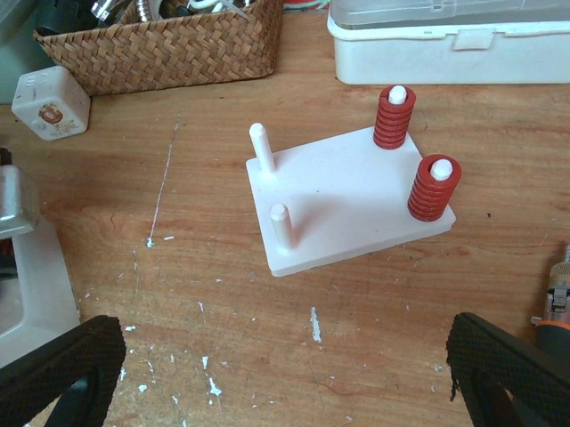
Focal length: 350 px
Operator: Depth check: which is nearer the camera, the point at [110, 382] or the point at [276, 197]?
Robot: the point at [110, 382]
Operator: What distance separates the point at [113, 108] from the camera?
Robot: 430 millimeters
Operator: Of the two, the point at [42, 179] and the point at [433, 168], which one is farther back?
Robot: the point at [42, 179]
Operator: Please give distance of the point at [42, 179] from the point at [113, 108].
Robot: 118 millimeters
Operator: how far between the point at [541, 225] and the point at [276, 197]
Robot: 226 millimeters
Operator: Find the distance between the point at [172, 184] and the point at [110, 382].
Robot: 287 millimeters
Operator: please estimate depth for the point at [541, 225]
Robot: 286 millimeters
